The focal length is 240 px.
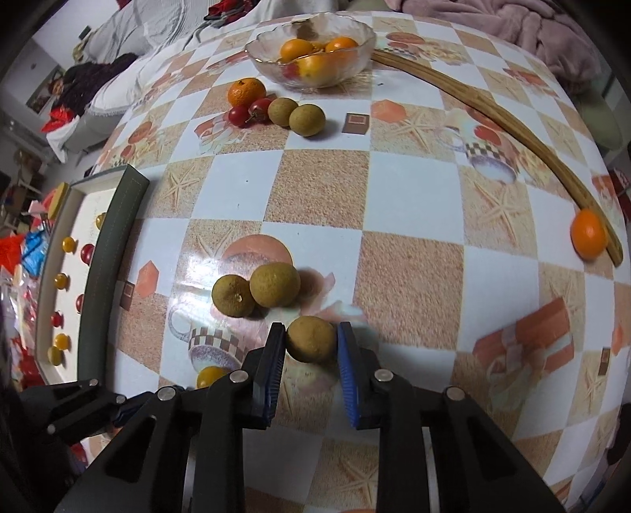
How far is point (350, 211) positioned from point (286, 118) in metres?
0.095

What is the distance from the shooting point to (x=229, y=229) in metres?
0.165

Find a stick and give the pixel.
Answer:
(492, 115)

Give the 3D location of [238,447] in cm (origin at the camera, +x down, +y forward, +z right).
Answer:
(5.1, 5.3, -2.0)

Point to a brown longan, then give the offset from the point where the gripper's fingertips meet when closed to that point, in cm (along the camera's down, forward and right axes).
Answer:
[311,338], offset (-0.4, -1.7, 0.0)

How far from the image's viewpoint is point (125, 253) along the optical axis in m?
0.189

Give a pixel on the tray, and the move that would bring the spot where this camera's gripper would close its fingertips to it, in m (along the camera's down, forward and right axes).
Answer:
(110, 257), offset (-0.048, 0.044, -0.191)

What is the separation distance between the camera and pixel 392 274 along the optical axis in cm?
13.5

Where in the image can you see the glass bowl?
(355, 29)

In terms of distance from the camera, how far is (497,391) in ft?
0.334

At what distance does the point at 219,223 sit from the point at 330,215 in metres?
0.081

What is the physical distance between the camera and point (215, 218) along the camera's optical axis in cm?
17.0

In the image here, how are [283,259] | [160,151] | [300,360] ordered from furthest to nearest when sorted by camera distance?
1. [160,151]
2. [283,259]
3. [300,360]

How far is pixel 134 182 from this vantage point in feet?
0.605

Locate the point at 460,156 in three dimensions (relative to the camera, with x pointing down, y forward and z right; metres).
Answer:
(-0.085, 0.141, 0.113)

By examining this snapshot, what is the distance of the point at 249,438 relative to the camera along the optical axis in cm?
12.7

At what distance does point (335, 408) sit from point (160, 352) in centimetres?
13.6

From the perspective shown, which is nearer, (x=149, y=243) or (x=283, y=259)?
(x=283, y=259)

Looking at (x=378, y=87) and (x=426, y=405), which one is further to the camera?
(x=378, y=87)

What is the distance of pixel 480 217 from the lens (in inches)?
5.09

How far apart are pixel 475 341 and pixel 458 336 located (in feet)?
0.041
